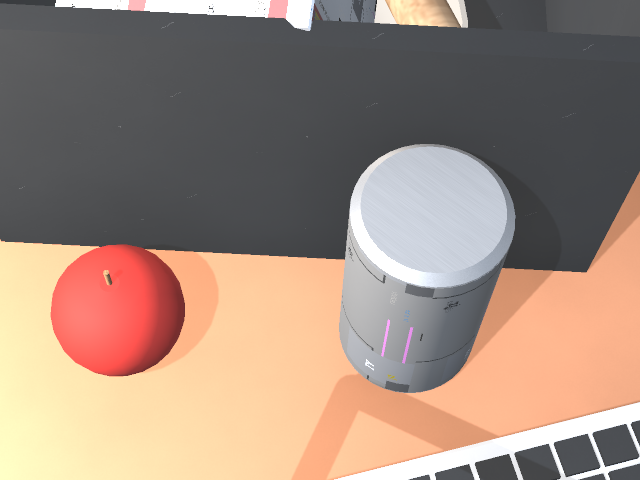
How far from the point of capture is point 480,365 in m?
0.53

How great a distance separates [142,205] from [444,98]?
16.4 centimetres

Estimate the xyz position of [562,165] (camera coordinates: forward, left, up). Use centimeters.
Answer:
(46.5, -10.5, 3.2)

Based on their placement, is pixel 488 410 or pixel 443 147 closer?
pixel 443 147

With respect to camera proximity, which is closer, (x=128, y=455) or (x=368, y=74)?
(x=368, y=74)

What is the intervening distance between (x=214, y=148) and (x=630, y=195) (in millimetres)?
237

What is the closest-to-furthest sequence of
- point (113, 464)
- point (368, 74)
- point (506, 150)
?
point (368, 74) < point (506, 150) < point (113, 464)

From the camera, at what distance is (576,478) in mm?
484

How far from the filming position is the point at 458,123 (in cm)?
44.1

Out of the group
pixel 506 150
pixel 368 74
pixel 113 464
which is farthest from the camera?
pixel 113 464

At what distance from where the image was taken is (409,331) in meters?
0.45

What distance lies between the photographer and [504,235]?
16.56 inches

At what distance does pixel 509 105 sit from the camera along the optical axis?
0.43 m

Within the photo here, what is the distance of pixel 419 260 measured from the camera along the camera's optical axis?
0.41m

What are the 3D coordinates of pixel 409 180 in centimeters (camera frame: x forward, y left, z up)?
(43.1, -3.6, 2.4)

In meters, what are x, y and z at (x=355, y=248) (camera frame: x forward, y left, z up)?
(0.428, -0.014, -0.003)

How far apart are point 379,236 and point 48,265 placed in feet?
0.67

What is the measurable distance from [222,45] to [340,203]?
0.12 meters

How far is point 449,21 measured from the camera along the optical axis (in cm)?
48.0

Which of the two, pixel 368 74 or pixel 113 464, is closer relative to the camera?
pixel 368 74

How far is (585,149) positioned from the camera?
1.487 feet

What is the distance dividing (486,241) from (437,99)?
60 mm

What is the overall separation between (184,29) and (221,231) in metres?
0.15
